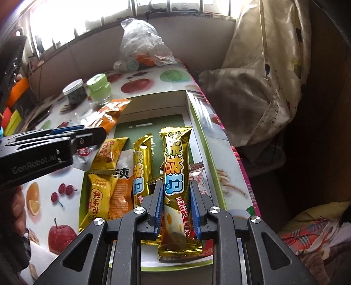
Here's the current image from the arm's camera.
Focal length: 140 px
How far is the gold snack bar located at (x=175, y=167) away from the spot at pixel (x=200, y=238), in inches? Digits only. 2.5
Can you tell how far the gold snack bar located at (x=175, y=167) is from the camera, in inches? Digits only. 4.5
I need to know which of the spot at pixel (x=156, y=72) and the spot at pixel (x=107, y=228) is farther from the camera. spot at pixel (x=156, y=72)
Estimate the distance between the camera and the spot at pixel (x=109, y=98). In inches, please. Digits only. 11.7
